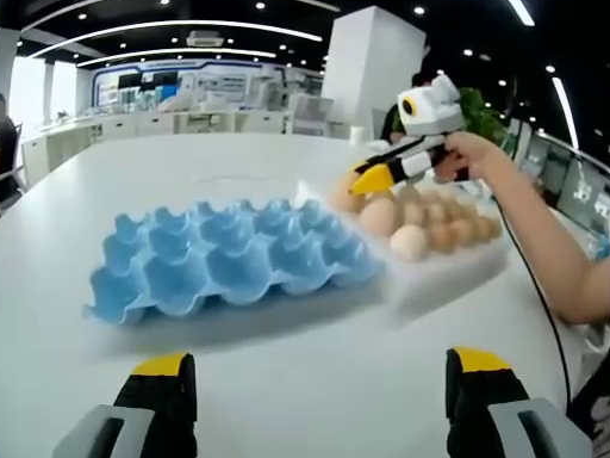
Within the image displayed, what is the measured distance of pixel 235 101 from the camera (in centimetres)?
293.9

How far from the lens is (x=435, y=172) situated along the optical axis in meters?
0.30

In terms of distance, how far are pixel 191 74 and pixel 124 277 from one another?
5702 mm

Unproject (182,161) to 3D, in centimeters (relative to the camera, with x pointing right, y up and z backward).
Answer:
(-28.5, 15.7, -52.7)

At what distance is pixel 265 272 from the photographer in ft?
0.60

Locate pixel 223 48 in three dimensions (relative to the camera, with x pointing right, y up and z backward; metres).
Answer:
(-1.791, 3.877, -4.226)

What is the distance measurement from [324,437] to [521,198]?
33.8 centimetres

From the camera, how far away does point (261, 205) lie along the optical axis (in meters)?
0.36

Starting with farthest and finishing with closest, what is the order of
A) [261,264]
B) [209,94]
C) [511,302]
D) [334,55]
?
[334,55] → [209,94] → [511,302] → [261,264]

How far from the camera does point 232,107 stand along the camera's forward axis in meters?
2.77

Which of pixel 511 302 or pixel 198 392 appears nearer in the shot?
pixel 198 392

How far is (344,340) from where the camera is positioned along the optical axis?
6.70 inches

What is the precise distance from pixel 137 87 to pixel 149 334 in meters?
5.92

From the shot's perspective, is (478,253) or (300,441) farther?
(478,253)

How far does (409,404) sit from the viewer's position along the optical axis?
12.3cm

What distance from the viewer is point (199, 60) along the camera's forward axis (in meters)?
4.24

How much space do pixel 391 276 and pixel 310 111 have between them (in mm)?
3050

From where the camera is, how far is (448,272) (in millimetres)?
214

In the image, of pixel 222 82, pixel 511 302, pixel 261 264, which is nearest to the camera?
pixel 261 264

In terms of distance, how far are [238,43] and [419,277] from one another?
586.4cm

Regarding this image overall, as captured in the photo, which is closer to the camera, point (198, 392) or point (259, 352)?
point (198, 392)

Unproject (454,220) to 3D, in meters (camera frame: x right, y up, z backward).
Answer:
(0.188, 0.012, -0.280)

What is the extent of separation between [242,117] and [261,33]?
323.3 centimetres
